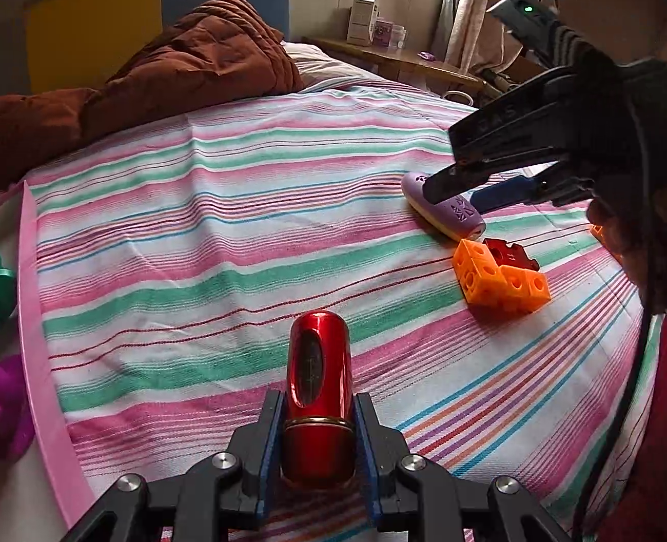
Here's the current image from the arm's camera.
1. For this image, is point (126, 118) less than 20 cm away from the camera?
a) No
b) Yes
a
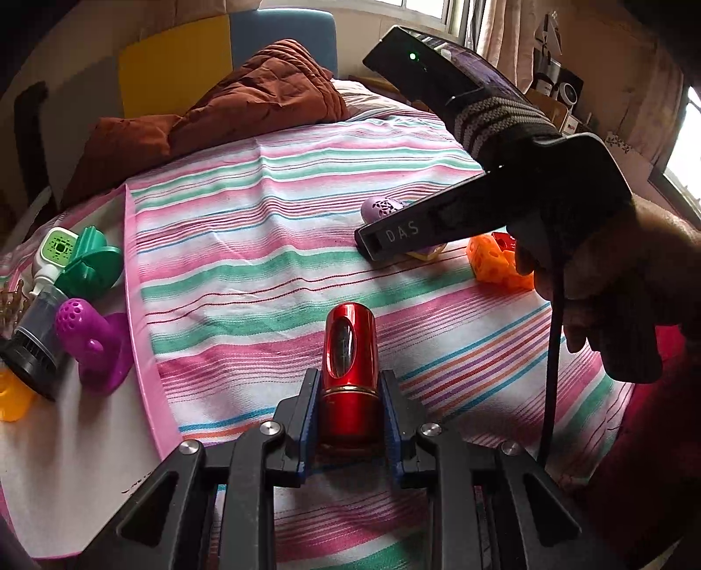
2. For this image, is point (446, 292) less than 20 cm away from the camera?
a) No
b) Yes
b
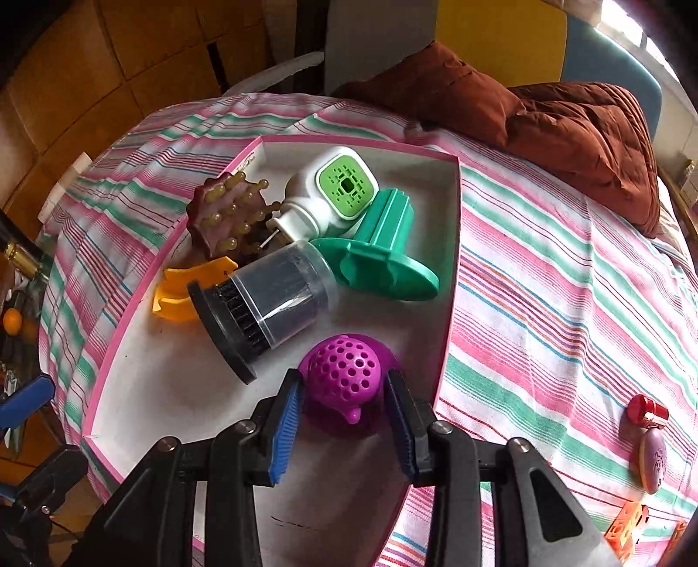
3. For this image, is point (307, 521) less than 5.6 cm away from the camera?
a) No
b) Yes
a
